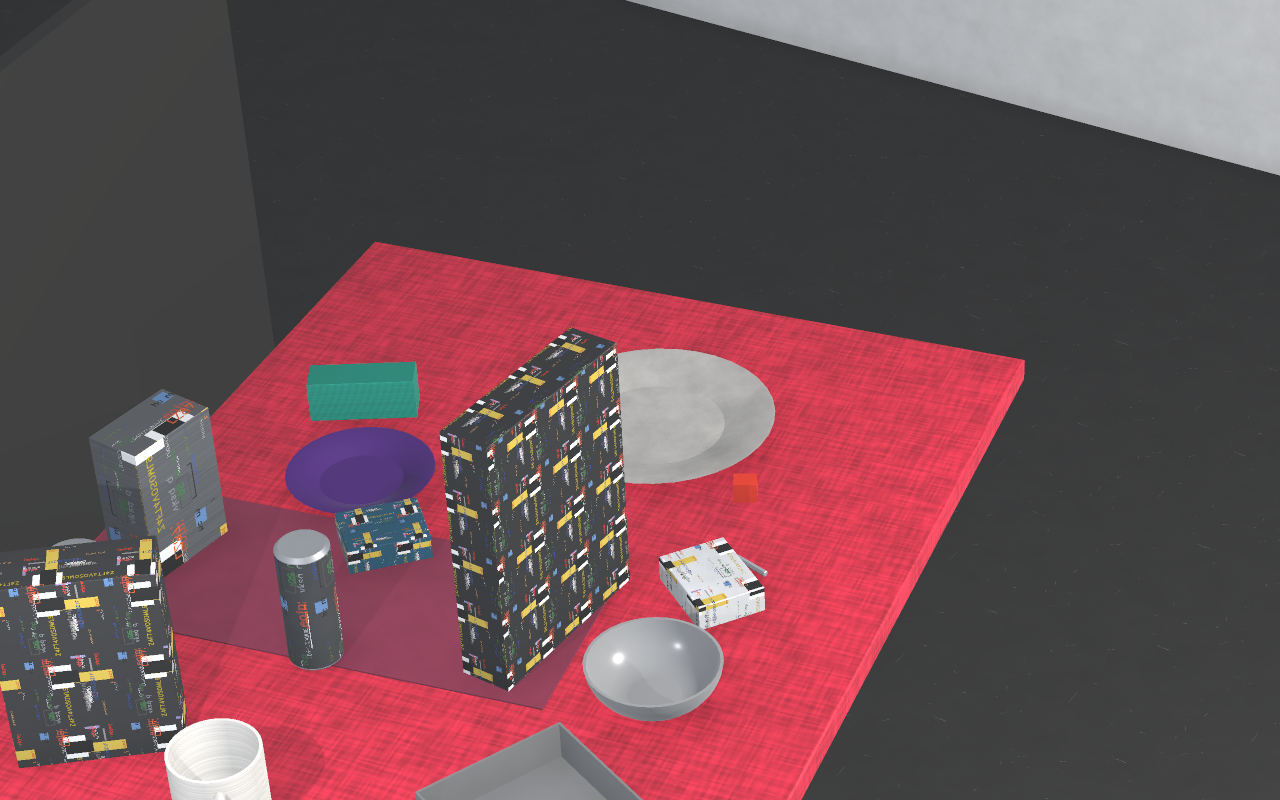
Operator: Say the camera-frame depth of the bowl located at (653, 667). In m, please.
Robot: About 2.59 meters
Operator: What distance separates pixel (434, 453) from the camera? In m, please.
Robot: About 2.91 meters
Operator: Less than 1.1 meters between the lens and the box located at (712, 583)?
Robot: No
